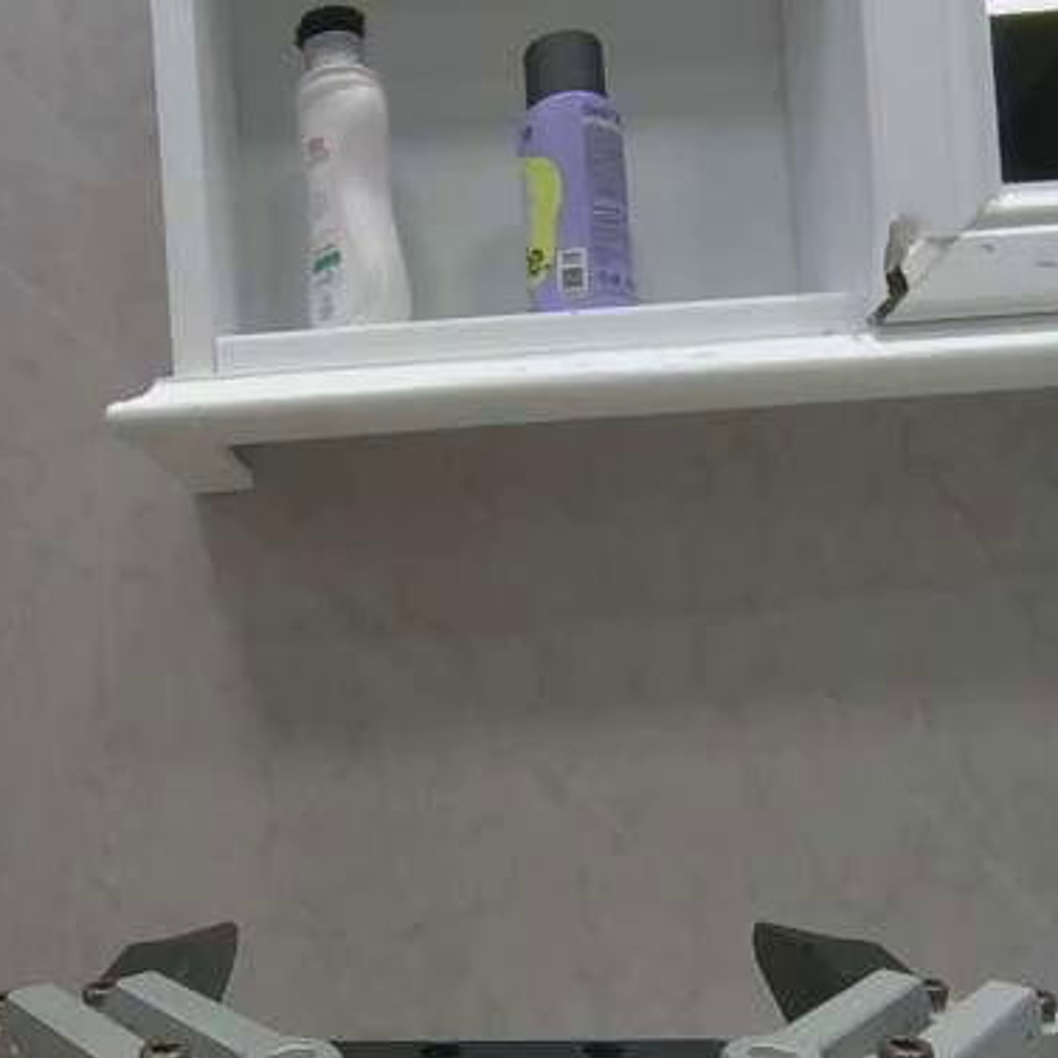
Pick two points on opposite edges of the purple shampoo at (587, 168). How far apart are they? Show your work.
Physical size ≈ 4.2 cm
Endpoints: (526, 172), (627, 166)
Size in the image = sqrt((627 - 526)^2 + (172 - 166)^2) = 101 px
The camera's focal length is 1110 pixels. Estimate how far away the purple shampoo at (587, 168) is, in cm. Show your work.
Depth = focal length * physical size / size in the image = 1110 * 4.2 / 101 = 46.2 cm
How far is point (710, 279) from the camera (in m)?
0.53
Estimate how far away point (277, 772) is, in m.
0.54
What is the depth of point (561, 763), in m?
0.53
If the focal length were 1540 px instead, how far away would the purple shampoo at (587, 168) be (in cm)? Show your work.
Depth = focal length * physical size / size in the image = 1540 * 4.2 / 101 = 64.0 cm
